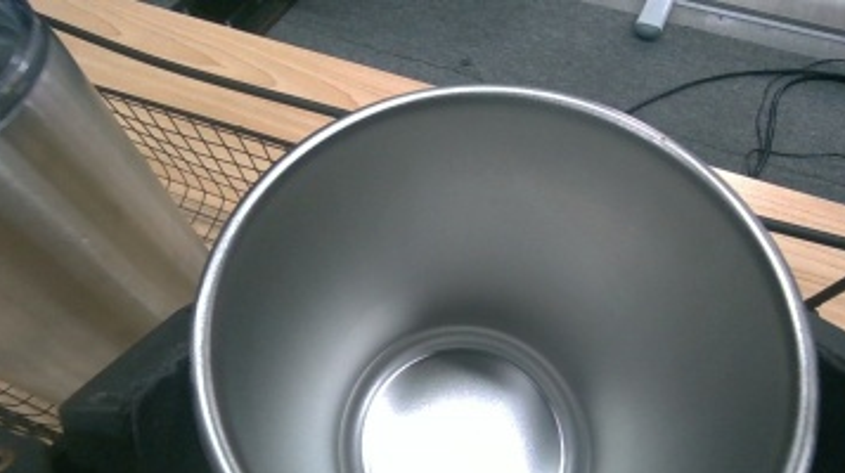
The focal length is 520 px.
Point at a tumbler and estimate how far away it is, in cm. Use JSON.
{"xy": [43, 237], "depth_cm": 14.0}
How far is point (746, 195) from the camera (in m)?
0.304
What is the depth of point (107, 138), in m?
0.148
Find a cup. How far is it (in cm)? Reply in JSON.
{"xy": [495, 329], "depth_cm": 11.2}
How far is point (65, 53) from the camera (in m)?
0.134
